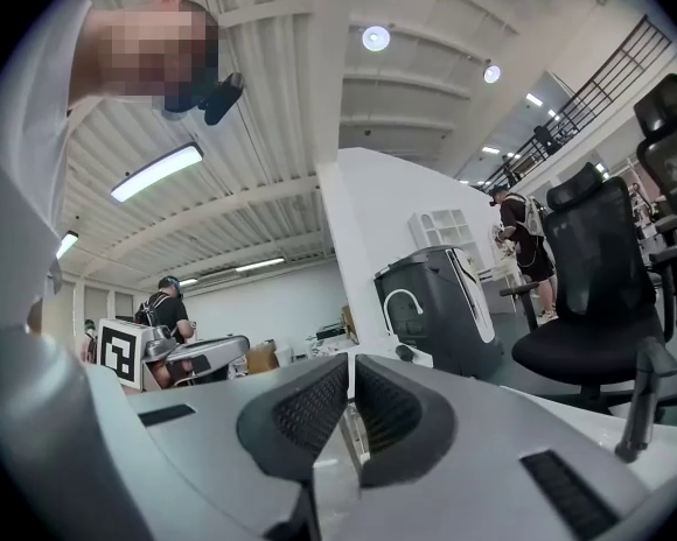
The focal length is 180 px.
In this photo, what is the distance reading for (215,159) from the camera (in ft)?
5.042

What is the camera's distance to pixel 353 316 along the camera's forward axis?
154.4cm

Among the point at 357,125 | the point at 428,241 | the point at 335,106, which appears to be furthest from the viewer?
the point at 357,125

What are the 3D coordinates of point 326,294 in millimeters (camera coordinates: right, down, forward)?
(-342, 666, 4845)

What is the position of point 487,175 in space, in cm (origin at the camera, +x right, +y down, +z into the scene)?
(556.4, -360.4, 478.9)

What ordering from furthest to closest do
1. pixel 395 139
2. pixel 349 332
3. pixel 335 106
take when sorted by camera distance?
1. pixel 395 139
2. pixel 349 332
3. pixel 335 106

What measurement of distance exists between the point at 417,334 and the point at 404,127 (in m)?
6.463

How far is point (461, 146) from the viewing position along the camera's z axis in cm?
462.3

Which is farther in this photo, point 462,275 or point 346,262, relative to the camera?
point 346,262

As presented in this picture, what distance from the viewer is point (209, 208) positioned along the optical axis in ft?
6.961

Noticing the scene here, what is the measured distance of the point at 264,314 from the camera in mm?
4665

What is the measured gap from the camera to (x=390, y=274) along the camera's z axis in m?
1.341

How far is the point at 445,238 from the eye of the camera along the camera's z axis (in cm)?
240.2

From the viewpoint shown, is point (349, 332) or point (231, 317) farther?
point (231, 317)

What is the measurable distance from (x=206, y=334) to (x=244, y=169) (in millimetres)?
4886

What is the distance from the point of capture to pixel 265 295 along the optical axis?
4.759 meters

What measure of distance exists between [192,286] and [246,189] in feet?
13.844

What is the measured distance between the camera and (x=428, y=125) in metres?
4.436

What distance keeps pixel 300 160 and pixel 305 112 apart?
2.102 ft

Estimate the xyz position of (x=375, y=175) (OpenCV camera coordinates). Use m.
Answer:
(0.636, -1.691, 2.825)

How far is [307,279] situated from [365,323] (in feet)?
11.951

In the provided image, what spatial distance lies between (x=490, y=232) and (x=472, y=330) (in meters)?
2.930

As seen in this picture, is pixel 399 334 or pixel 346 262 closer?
pixel 399 334
